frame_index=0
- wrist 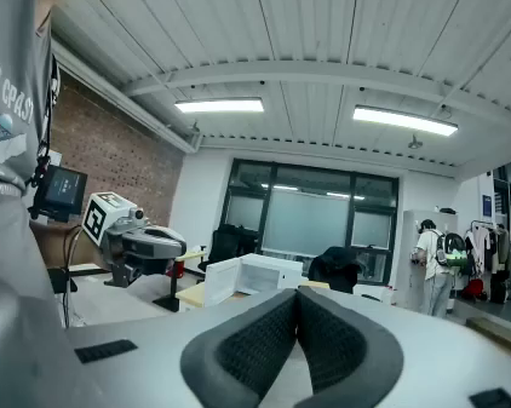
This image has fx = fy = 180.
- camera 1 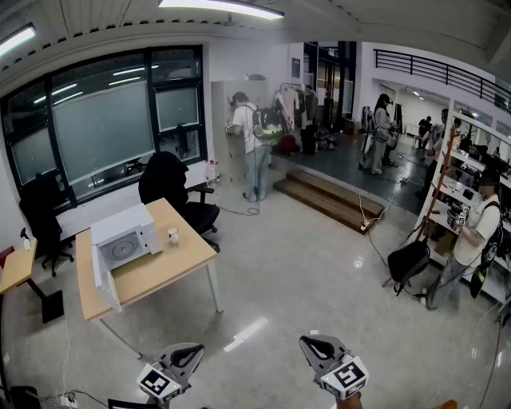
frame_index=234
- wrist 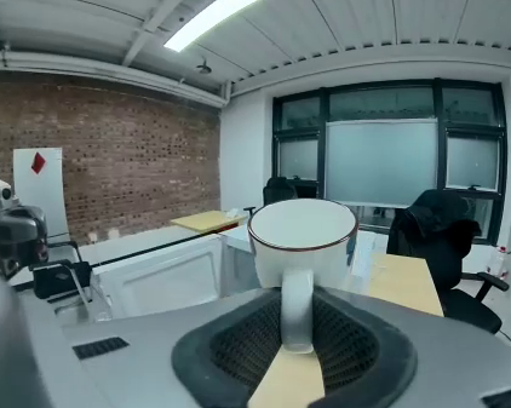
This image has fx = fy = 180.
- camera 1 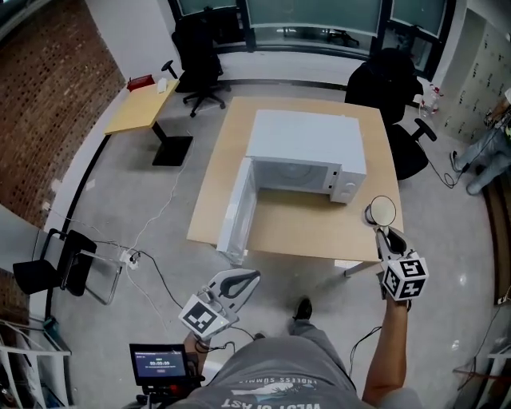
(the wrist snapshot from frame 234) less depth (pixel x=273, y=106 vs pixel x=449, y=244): Pixel x=449, y=244
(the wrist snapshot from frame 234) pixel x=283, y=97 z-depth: 3.04m
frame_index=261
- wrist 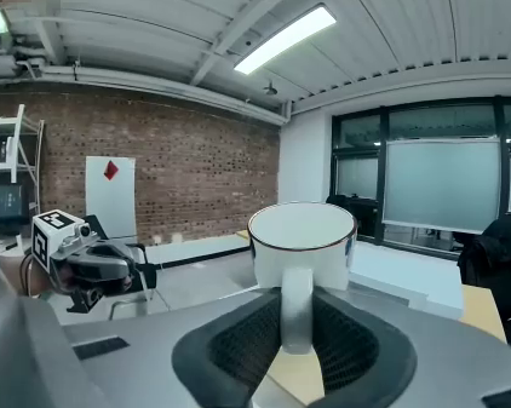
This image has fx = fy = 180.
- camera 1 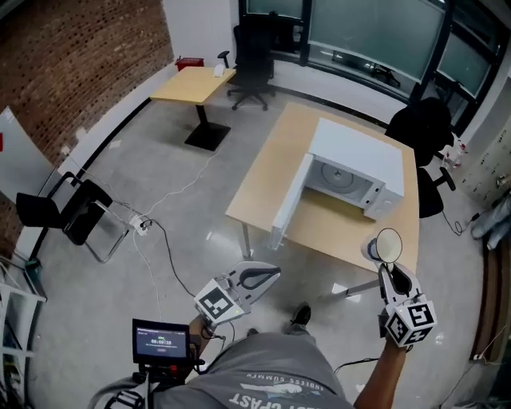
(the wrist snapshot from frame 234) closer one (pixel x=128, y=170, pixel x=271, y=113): Pixel x=128, y=170
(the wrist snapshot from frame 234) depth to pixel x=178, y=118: 3.04m
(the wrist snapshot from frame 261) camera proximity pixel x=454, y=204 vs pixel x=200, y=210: Pixel x=454, y=204
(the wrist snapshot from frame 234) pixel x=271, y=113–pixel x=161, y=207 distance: 2.51m
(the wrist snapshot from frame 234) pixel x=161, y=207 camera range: 3.05m
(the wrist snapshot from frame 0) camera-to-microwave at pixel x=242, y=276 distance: 1.33m
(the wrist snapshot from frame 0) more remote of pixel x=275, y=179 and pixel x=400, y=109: Pixel x=275, y=179
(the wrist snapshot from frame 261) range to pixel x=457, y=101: 1.32m
